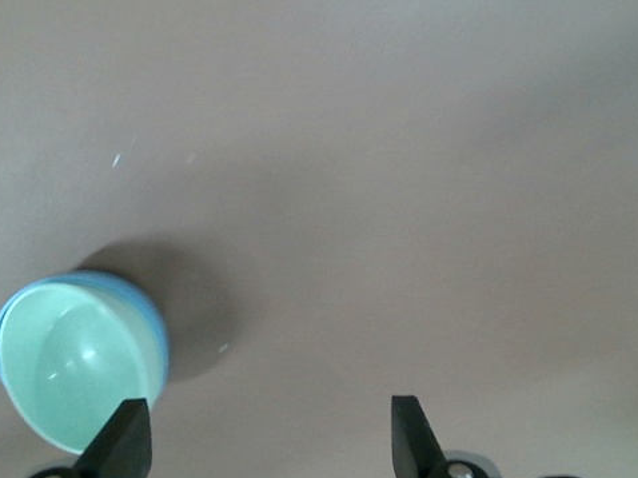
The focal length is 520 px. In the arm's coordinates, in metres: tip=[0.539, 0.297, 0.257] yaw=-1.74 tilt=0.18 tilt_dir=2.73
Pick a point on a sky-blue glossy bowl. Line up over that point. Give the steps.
Sky-blue glossy bowl: at (146, 315)
Where the gripper would land: (301, 210)
Error right in the image ≈ -0.115 m
Error up in the image ≈ -0.069 m
Image right, in the arm's axes = (cos(yaw), sin(yaw)) = (cos(-1.74), sin(-1.74)) = (-0.168, -0.986)
Image up, in the arm's axes = (-sin(yaw), cos(yaw)) = (0.986, -0.168)
Move = error right × image right + error up × image up = -0.115 × (-0.168, -0.986) + (-0.069) × (0.986, -0.168) = (-0.049, 0.125) m
Goal = tip + move = (0.539, 0.297) + (-0.049, 0.125) = (0.490, 0.422) m
Length of the move = √((-0.049)² + 0.125²) = 0.134 m
Lined up before moving (within 0.02 m)? 0.134 ≥ 0.02, so no
